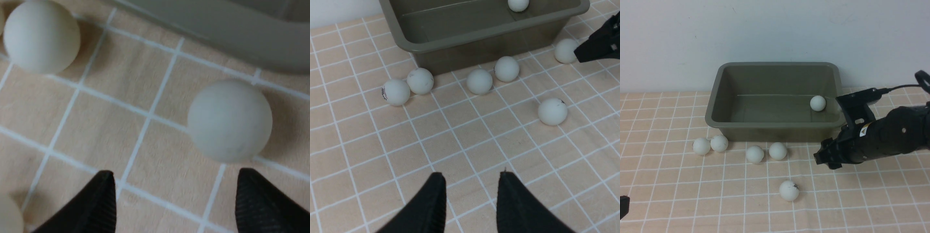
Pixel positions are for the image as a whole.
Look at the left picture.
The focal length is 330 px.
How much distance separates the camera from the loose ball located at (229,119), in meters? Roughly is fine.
0.14 m.

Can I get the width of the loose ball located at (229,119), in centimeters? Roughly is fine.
Best guess: 4 cm.

